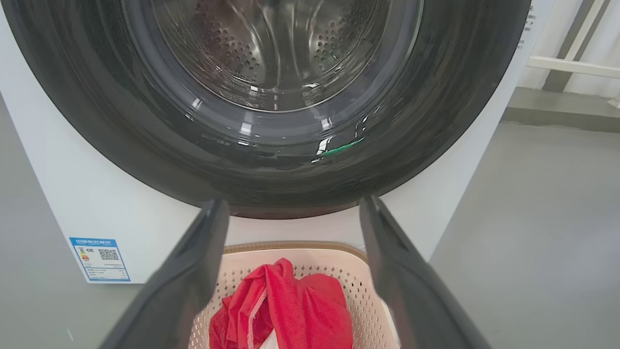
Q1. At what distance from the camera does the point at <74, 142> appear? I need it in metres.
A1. about 0.401 metres

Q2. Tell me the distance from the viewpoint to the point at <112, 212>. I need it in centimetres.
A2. about 47.2 centimetres

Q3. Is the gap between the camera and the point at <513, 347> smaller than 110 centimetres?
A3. yes

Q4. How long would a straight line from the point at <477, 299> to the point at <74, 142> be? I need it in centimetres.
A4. about 75.4 centimetres

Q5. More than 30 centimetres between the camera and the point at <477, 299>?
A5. yes

